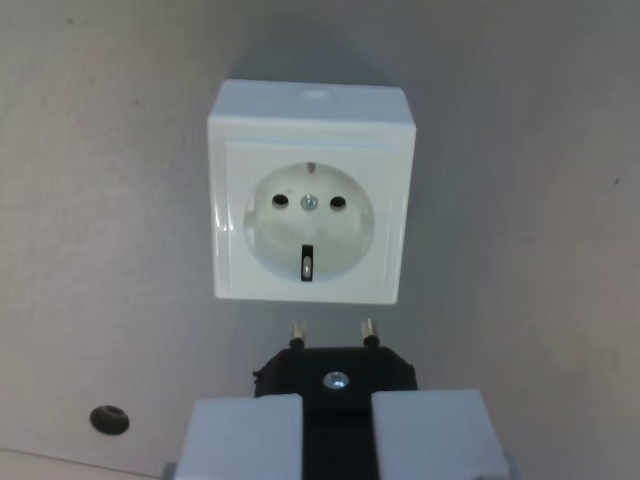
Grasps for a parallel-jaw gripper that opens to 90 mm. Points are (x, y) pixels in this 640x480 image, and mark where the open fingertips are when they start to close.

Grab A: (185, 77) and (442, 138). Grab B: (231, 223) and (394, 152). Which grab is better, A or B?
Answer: A

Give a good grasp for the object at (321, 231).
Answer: [[191, 180], [429, 190]]

